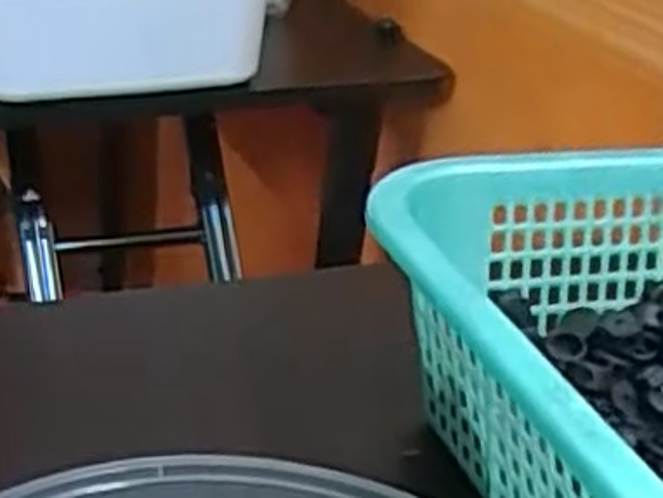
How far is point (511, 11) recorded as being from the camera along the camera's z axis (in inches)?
39.27

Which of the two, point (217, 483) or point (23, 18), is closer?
point (217, 483)

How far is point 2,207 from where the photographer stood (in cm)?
157.6

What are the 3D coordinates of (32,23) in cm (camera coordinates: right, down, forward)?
(-21.2, -16.0, 80.7)

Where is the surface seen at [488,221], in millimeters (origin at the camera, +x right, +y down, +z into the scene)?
(66, -11, 497)

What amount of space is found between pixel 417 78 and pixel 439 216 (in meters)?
0.459

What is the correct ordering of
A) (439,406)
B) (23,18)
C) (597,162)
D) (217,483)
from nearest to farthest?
(217,483)
(439,406)
(597,162)
(23,18)

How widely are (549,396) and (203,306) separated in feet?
0.864

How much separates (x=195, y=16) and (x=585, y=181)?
0.405 meters

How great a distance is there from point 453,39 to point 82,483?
755 millimetres

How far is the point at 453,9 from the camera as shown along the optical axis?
104.2cm

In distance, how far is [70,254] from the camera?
96.0cm

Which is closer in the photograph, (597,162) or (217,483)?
(217,483)

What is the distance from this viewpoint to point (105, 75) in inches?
33.57

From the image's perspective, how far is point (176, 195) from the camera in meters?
1.044

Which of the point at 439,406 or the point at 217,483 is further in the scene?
the point at 439,406

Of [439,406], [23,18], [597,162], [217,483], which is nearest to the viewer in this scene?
[217,483]

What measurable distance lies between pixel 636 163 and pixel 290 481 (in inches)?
8.62

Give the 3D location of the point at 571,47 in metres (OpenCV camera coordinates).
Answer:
(0.197, -0.165, 0.989)

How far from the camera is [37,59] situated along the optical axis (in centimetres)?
85.2

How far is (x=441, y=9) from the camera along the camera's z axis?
1056mm

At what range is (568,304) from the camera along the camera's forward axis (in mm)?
519

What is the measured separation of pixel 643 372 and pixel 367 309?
0.398ft
